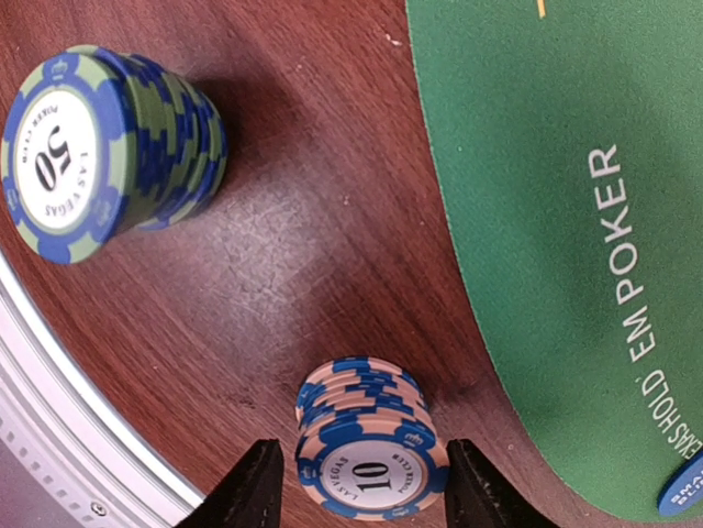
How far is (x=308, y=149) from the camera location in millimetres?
91

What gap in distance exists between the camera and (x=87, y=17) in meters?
0.082

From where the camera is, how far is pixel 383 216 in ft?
0.309

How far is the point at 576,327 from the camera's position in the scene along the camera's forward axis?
0.096 m

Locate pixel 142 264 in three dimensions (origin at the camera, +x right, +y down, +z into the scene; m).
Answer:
(-0.067, 0.001, 0.103)

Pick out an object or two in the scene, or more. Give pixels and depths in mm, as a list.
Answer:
- green mat [571, 165]: 85 mm

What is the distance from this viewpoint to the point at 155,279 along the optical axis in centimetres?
10.4

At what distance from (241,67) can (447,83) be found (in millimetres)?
53

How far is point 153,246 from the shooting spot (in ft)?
0.331

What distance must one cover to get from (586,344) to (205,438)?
134mm

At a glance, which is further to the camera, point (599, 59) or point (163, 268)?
point (163, 268)

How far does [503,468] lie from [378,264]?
9.0cm

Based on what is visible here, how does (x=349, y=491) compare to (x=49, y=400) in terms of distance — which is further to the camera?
(x=49, y=400)

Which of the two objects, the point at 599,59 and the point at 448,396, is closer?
the point at 599,59

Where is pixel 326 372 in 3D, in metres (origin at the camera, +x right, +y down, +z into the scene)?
(-0.009, 0.032, 0.104)

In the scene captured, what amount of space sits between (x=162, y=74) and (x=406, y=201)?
0.213ft

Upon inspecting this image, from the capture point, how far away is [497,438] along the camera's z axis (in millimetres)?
111

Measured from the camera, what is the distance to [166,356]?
4.37 inches
